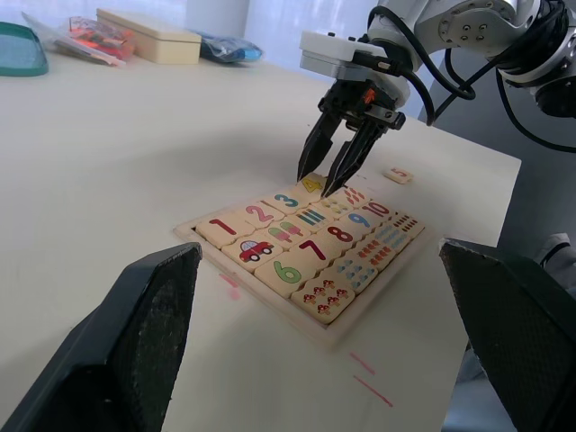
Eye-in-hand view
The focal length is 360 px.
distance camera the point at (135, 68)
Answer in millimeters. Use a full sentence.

The range from the camera to the point at (135, 68) is 579 millimeters.

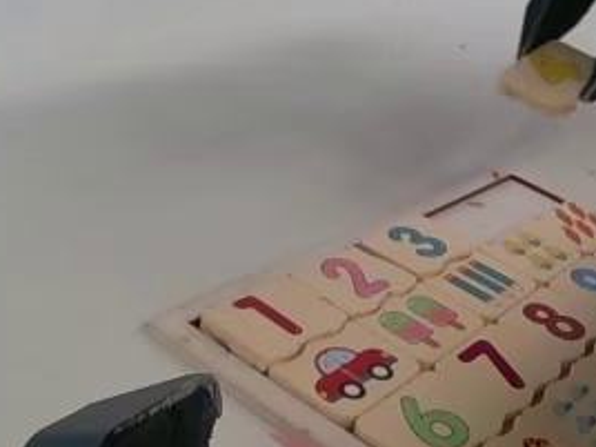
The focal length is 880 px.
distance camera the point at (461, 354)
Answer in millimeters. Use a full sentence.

The range from the camera to the point at (461, 354) is 249 millimeters.

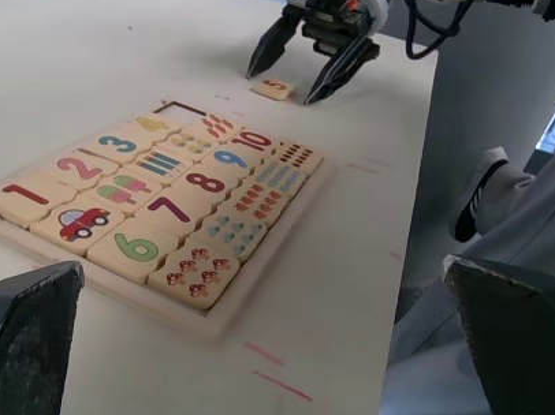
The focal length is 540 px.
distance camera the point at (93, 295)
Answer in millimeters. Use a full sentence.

The range from the camera to the point at (93, 295) is 194 millimeters.

